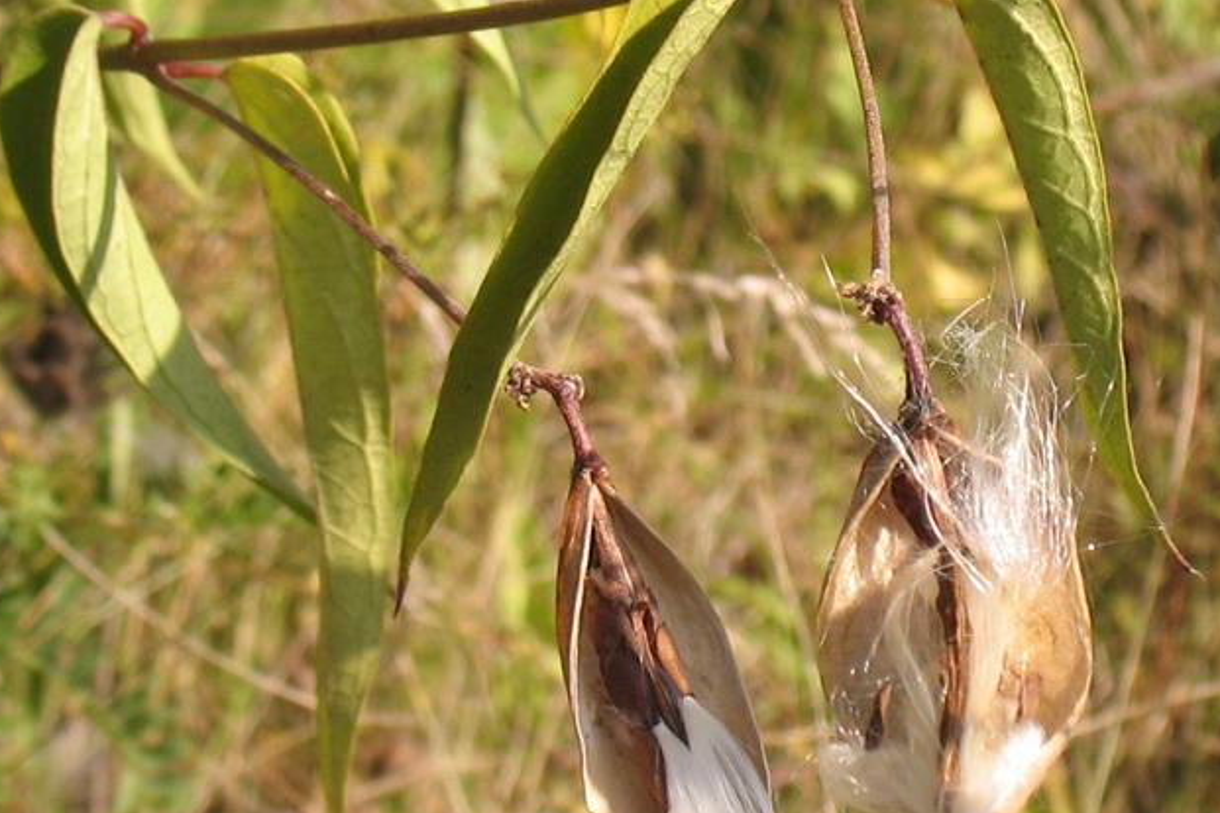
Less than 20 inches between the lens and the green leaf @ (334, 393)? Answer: yes
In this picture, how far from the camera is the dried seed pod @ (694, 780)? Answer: 21.3 centimeters
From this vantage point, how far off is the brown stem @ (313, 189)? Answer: 23.7 centimeters
